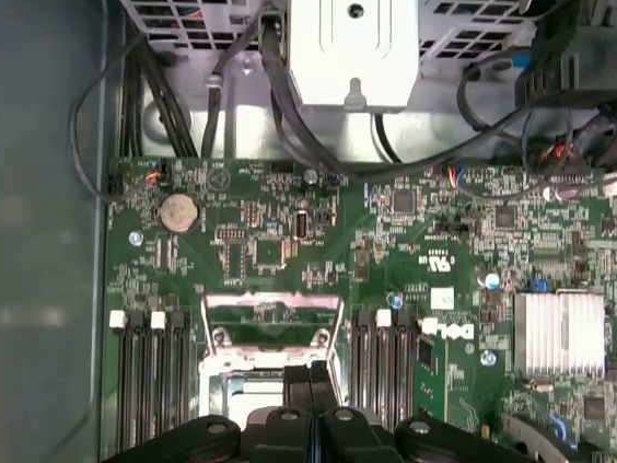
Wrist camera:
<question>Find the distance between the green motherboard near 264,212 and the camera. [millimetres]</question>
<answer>Roughly 238 millimetres.</answer>
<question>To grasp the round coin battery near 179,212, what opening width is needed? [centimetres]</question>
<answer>It measures about 2.1 centimetres.</answer>
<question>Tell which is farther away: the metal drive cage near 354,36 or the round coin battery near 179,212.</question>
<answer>That would be the round coin battery.</answer>
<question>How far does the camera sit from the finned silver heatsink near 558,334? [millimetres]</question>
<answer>Somewhere near 233 millimetres.</answer>
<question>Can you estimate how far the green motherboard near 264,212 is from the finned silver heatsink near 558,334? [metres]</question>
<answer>I'd say 0.173 metres.</answer>
